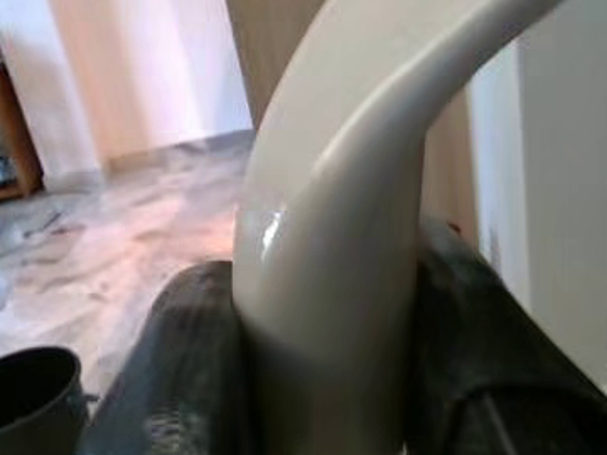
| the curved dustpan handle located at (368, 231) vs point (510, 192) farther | point (510, 192) |
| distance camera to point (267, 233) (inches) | 2.7 |
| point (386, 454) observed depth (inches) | 3.3 |
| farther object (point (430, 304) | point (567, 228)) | point (567, 228) |
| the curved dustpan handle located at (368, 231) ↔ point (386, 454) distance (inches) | 1.3 |
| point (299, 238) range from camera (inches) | 2.6 |
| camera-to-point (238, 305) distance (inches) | 2.9 |
